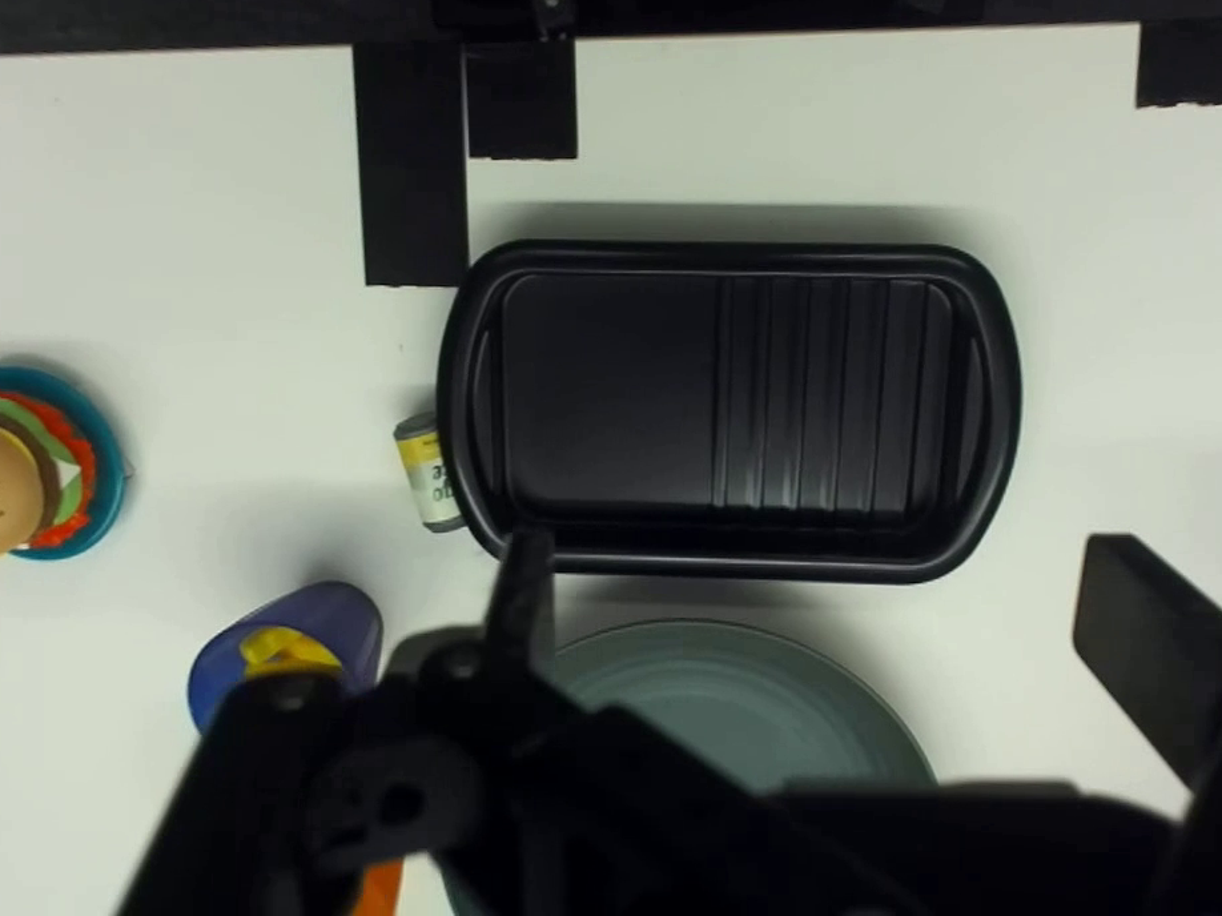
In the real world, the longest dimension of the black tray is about 25.6cm.
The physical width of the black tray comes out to 15.1cm.
